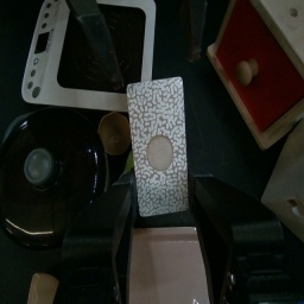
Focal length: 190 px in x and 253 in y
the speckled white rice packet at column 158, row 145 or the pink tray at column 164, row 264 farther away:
The pink tray.
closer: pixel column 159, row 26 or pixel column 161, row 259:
Pixel column 161, row 259.
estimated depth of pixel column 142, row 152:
11.9 centimetres.
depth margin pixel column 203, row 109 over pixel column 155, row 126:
16.6 centimetres.
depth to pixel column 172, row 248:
22.8 centimetres.
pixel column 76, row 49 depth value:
26.5 centimetres.
